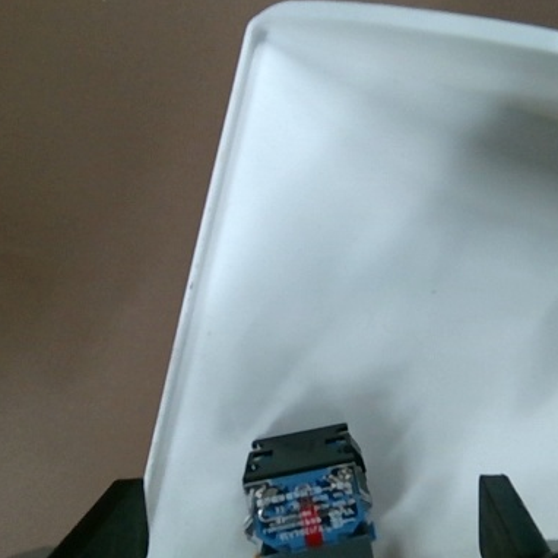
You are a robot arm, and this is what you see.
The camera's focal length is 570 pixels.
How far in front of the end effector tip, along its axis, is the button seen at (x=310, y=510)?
Around 0.8 centimetres to go.

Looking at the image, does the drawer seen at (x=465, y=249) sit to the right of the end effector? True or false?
true

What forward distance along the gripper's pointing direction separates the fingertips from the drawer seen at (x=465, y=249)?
3.7 centimetres ahead.

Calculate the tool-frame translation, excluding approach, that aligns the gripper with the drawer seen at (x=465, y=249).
Move the gripper 5.1 centimetres to the right and 6.6 centimetres up.

